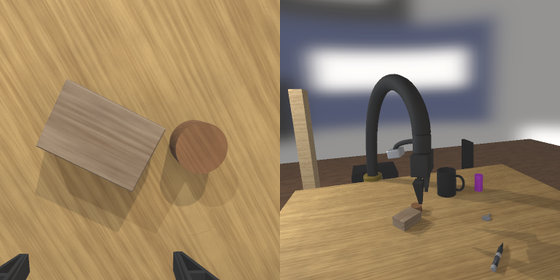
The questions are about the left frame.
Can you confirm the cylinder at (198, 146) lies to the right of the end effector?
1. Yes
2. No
1
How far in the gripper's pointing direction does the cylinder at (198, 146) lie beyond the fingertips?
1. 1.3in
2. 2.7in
2
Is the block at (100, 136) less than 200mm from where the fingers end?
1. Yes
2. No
1
